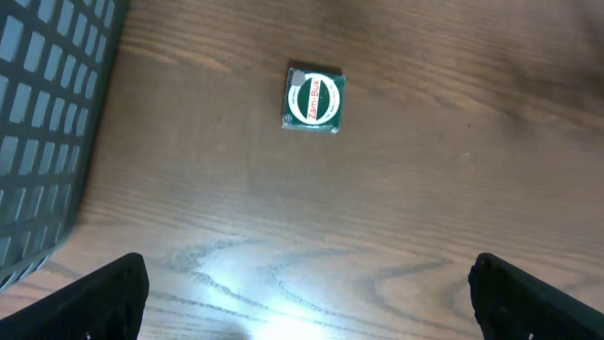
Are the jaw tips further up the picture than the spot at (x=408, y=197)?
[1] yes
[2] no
2
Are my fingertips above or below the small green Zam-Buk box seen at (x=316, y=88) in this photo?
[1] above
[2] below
2
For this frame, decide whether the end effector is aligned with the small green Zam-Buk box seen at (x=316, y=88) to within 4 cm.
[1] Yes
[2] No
1
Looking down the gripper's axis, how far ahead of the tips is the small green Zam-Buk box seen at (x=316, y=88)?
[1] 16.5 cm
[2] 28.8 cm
2
